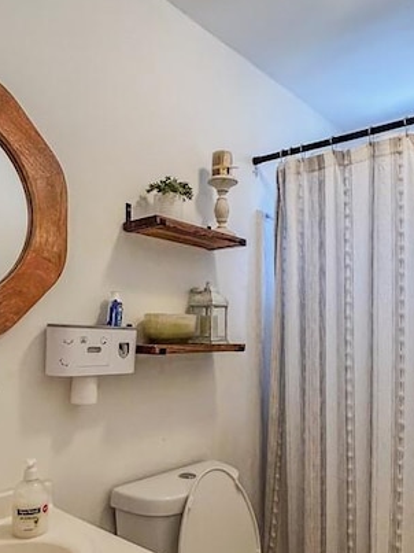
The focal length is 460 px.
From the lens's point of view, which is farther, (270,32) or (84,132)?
(270,32)

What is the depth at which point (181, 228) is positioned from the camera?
1405 mm

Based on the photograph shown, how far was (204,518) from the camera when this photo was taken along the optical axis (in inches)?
50.4

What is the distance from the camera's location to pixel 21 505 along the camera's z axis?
963 millimetres

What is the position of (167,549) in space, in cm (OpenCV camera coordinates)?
(-11, 76, 120)

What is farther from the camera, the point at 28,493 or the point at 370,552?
the point at 370,552

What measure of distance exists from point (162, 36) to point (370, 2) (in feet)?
2.27

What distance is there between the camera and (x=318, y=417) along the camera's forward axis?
1.63 m

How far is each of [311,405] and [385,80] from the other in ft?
4.67

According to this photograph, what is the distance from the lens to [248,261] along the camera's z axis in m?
1.89

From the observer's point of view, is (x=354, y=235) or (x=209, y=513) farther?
(x=354, y=235)

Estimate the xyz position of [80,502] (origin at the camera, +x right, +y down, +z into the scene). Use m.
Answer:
(-0.35, 0.63, 1.21)

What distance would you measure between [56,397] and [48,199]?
1.68ft

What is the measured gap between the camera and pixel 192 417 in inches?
61.3

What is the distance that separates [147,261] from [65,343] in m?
0.43

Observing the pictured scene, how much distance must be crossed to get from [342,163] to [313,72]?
55cm

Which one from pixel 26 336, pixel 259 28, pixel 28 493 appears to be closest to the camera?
pixel 28 493

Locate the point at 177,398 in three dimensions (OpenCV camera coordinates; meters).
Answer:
(-0.10, 0.42, 1.52)

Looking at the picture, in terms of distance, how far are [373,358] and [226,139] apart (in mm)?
973

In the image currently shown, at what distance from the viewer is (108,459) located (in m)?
1.29

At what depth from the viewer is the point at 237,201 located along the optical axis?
1.86 m

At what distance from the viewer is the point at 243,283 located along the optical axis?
1.85 metres

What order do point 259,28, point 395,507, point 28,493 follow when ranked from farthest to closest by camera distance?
point 259,28
point 395,507
point 28,493
